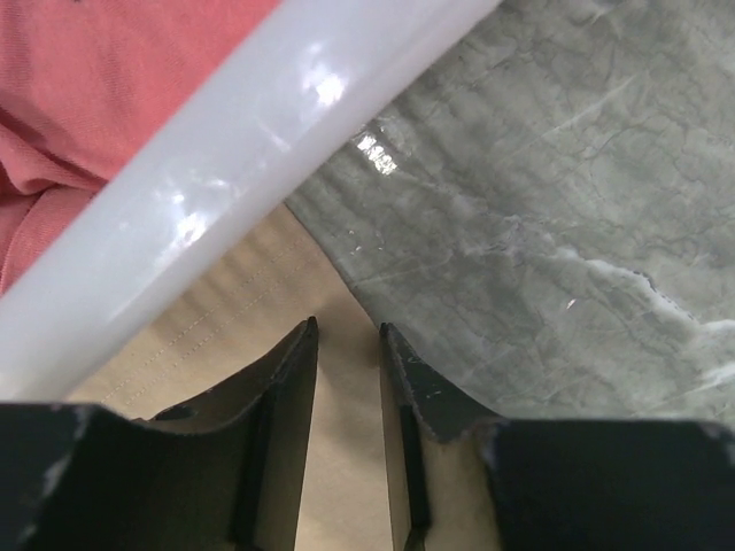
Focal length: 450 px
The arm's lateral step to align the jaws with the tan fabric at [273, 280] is 2.6 cm to the left.
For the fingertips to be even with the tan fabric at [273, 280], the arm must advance 1.6 cm.
